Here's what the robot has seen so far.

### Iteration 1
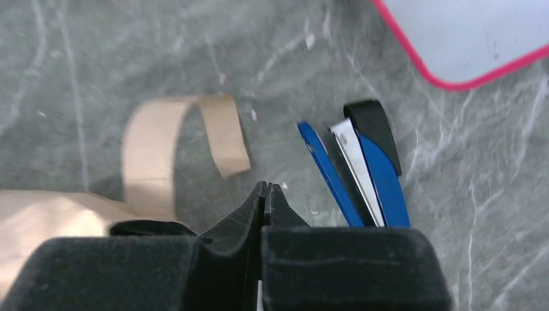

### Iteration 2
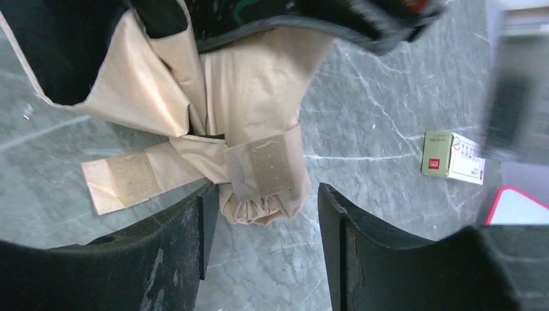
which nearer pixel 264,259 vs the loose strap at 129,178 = loose strap at 129,178
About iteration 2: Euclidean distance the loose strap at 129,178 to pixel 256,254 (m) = 0.106
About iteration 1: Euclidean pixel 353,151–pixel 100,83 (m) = 0.220
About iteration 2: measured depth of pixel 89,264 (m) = 0.048
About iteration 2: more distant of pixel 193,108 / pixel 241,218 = pixel 241,218
